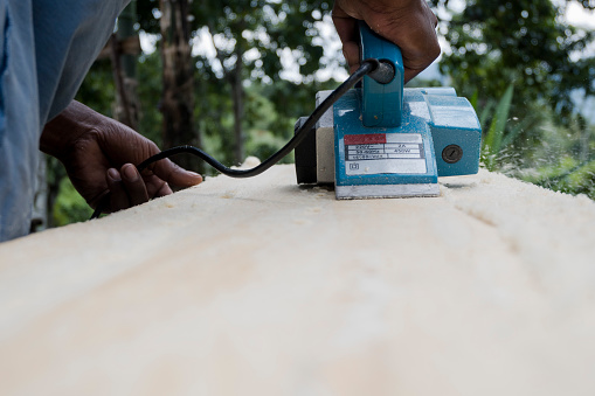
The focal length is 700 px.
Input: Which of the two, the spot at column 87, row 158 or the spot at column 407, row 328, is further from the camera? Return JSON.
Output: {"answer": "spot at column 87, row 158"}
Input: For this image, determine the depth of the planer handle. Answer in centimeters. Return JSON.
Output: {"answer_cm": 60.8}
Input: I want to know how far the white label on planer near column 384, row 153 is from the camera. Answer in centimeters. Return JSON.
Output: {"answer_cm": 60.8}
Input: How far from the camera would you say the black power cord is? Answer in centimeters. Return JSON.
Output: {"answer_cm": 58.8}
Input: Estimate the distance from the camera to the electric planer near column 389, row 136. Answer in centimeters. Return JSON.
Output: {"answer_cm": 61.8}
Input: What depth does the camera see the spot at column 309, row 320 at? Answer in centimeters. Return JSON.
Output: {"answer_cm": 34.2}
